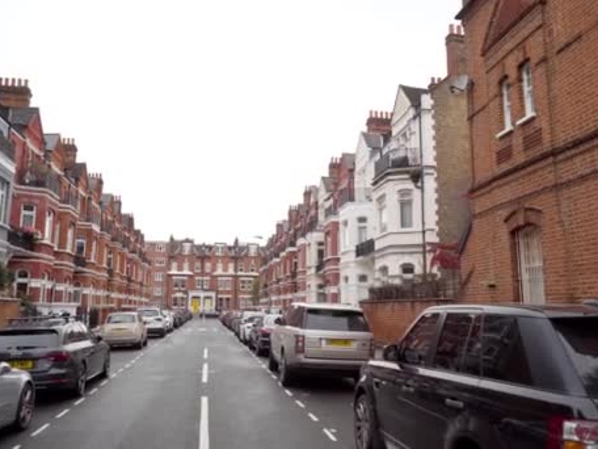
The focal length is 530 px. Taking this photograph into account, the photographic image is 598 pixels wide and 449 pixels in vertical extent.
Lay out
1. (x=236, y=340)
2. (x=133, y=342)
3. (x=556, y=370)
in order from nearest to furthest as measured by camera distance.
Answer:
(x=556, y=370) < (x=133, y=342) < (x=236, y=340)

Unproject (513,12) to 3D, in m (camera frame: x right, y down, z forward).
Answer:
(4.80, -4.74, 11.66)

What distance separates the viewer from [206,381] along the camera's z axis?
13196 millimetres

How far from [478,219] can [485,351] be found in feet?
29.6

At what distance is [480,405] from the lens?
12.2 ft

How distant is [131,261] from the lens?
2850 inches

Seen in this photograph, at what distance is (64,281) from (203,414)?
2950 centimetres

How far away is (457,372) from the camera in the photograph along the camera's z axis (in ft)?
14.1

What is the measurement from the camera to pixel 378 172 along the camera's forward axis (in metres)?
28.4

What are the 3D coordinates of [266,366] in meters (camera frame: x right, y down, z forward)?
(-0.99, 4.44, 16.75)

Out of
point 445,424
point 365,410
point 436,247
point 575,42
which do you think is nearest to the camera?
point 445,424

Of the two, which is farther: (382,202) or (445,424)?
(382,202)

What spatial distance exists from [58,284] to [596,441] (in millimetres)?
35675

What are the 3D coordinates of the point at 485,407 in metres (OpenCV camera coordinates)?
(1.30, 1.27, 3.64)

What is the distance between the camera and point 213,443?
23.5ft

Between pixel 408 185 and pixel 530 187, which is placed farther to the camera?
pixel 408 185

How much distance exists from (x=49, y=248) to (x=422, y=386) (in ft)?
103

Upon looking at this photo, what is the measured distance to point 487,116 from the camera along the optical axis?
12.4m

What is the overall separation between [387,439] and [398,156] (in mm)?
22528

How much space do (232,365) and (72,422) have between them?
8.60 meters

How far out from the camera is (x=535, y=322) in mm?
3608

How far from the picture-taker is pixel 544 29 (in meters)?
10.0

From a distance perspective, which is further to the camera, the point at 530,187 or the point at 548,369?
the point at 530,187
